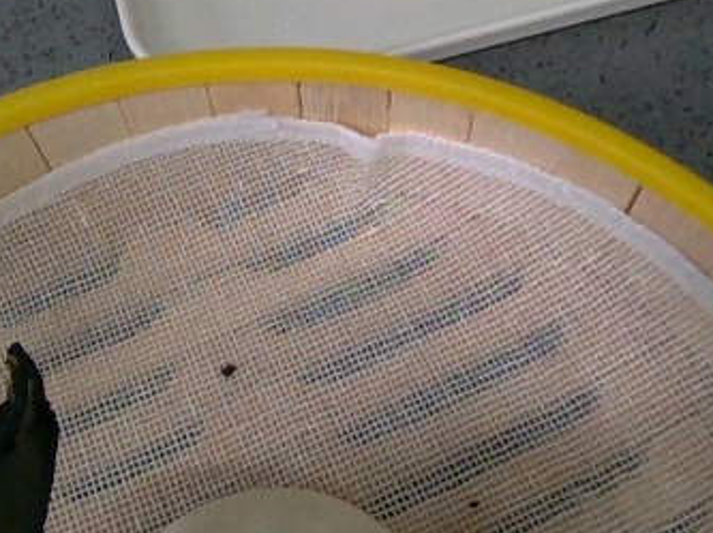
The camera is 0.180 m above the counter.
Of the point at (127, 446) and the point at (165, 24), the point at (127, 446) is higher.
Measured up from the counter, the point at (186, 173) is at 0.038 m.
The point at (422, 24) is 0.000 m above the counter.
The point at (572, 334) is 0.027 m above the counter.
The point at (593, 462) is 0.025 m above the counter.
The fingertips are 0.081 m off the counter.
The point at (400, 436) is 0.024 m above the counter.
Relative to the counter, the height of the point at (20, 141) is 0.055 m.
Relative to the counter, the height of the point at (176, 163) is 0.040 m.
